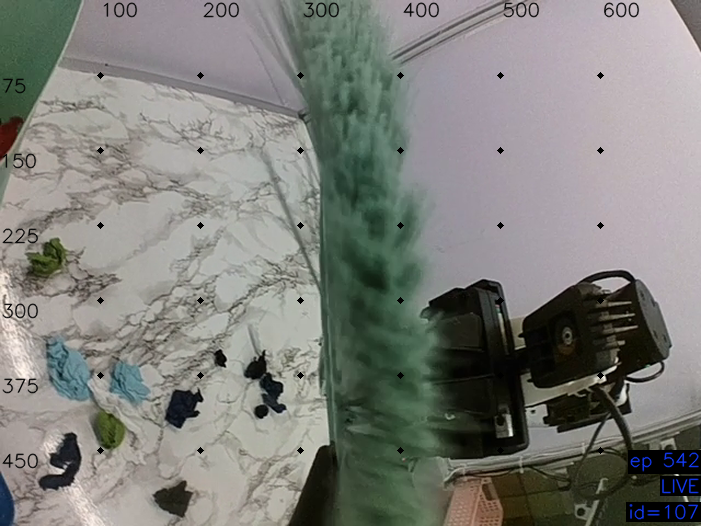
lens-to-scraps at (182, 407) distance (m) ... 0.366
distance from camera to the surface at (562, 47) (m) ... 0.611
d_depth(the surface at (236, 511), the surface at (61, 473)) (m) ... 0.142
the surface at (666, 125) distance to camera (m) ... 0.536
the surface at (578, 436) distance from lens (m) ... 0.715
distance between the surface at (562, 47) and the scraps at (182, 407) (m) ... 0.930
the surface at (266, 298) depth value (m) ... 0.567
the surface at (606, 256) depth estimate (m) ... 0.647
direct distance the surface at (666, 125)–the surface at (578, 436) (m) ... 0.725
